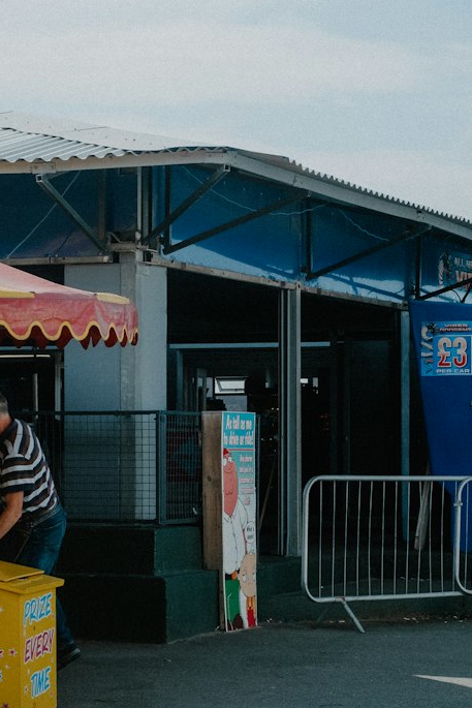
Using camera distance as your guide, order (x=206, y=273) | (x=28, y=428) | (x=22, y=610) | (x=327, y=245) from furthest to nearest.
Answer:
(x=327, y=245) > (x=206, y=273) > (x=28, y=428) > (x=22, y=610)

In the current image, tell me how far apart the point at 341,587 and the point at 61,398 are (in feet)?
9.86

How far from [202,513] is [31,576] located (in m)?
3.41

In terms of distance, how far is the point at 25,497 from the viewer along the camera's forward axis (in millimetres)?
8927

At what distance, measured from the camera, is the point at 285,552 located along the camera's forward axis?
42.2ft

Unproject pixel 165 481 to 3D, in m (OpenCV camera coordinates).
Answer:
(-0.55, 0.99, 10.82)

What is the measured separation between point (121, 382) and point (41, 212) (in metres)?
1.63

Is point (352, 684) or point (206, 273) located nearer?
point (352, 684)

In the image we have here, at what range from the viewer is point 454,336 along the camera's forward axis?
48.4 ft

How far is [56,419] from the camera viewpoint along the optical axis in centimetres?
1128

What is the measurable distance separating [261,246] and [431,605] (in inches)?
143

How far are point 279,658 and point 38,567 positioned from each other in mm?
1986

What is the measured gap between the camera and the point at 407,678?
9.02 meters

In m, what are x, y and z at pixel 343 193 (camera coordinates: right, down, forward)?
(0.93, -1.39, 12.07)

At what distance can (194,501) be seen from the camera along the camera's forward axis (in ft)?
37.0

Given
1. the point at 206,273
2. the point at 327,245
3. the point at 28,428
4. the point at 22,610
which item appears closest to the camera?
the point at 22,610

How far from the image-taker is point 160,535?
10712 mm

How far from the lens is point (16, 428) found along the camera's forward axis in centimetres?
893

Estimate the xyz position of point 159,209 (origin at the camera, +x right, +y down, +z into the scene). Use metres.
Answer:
(-0.62, -1.18, 11.36)

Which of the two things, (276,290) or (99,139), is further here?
(276,290)

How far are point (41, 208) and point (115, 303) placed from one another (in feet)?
9.14

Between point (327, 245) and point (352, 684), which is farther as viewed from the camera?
point (327, 245)

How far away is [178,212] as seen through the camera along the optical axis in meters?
10.8
